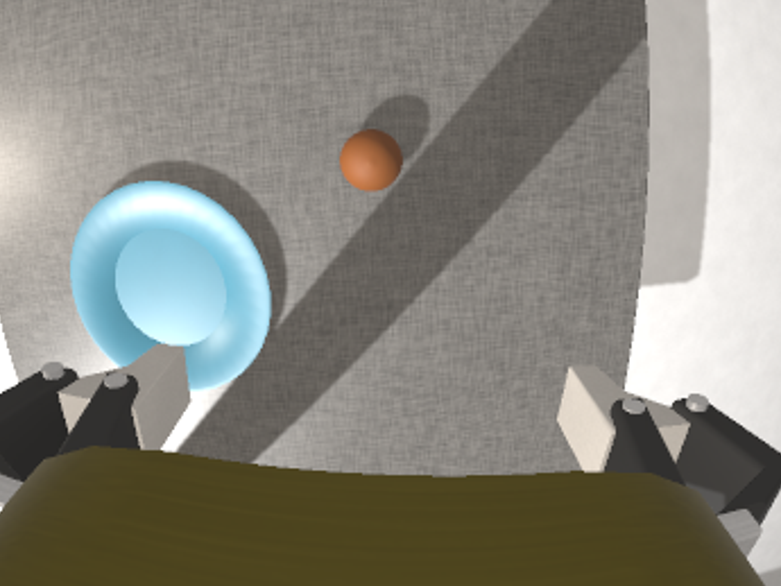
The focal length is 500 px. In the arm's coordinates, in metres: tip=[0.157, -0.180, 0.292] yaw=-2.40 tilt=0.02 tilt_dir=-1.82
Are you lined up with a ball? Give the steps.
Ball: pixel (370, 159)
Spot straight below the gripper: (377, 199)
Error right in the picture ≈ -0.006 m
Error up in the picture ≈ 0.031 m
Picture right, in the arm's axes = (cos(yaw), sin(yaw)) = (cos(-2.40), sin(-2.40)) = (-0.737, -0.675)
Picture up, in the arm's axes = (-sin(yaw), cos(yaw)) = (0.675, -0.737)
Move = error right × picture right + error up × picture up = -0.006 × (-0.737, -0.675) + 0.031 × (0.675, -0.737) = (0.025, -0.019) m
Goal = tip + move = (0.157, -0.180) + (0.025, -0.019) = (0.182, -0.199) m
Distance to move = √(0.025² + (-0.019)²) = 0.031 m
Lined up (within 0.02 m)? 0.031 ≥ 0.02, so no
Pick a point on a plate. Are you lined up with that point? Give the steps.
Plate: pixel (170, 281)
Spot straight below the gripper: (377, 199)
Error right in the picture ≈ -0.151 m
Error up in the picture ≈ -0.068 m
Picture right, in the arm's axes = (cos(yaw), sin(yaw)) = (cos(-2.40), sin(-2.40)) = (-0.737, -0.675)
Picture up, in the arm's axes = (-sin(yaw), cos(yaw)) = (0.675, -0.737)
Move = error right × picture right + error up × picture up = -0.151 × (-0.737, -0.675) + (-0.068) × (0.675, -0.737) = (0.065, 0.152) m
Goal = tip + move = (0.157, -0.180) + (0.065, 0.152) = (0.222, -0.028) m
Distance to move = √(0.065² + 0.152²) = 0.165 m
Lined up (within 0.02 m)? 0.165 ≥ 0.02, so no
